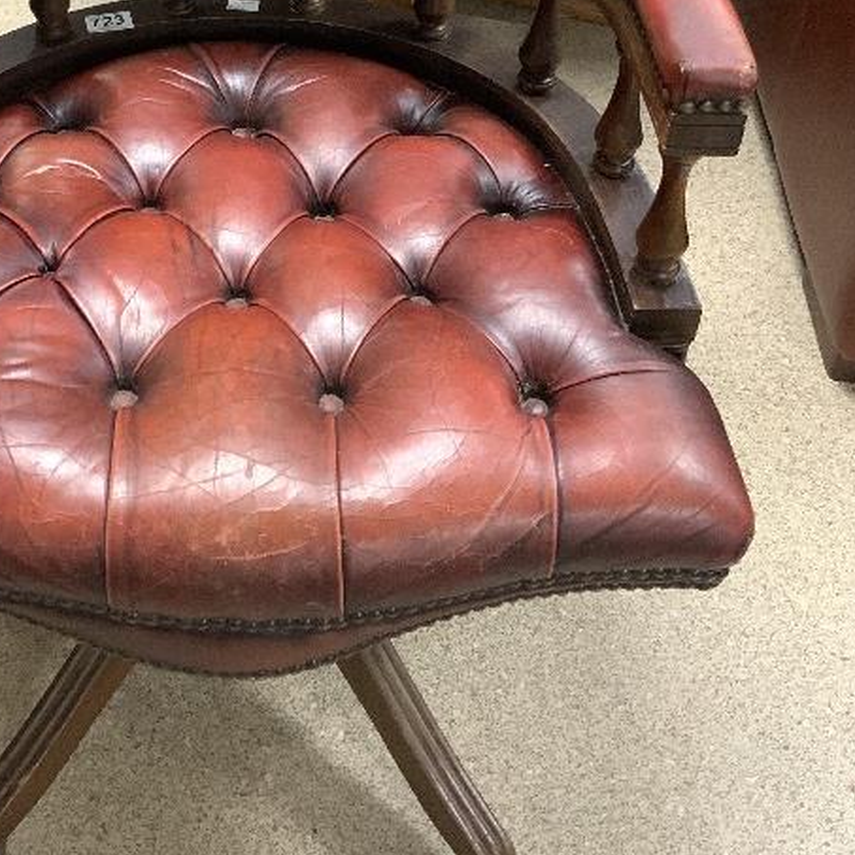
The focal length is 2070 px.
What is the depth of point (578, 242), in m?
1.276
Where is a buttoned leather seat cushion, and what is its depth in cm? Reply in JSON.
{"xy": [238, 368], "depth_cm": 120.5}
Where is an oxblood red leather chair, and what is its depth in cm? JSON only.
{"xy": [214, 170], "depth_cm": 133.1}
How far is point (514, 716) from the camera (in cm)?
149.2
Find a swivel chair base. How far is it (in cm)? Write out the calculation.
Pixel: (361, 676)
Opposite edges: (6, 752), (467, 774)
Size in pixels = √((467 − 6)² + (774 − 752)²) = 462 px
Physical size ≈ 30.4 cm
Depth = focal length × physical size / size in pixels = 2070 × 30.4 / 462 = 136.2 cm
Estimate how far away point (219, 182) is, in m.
1.323
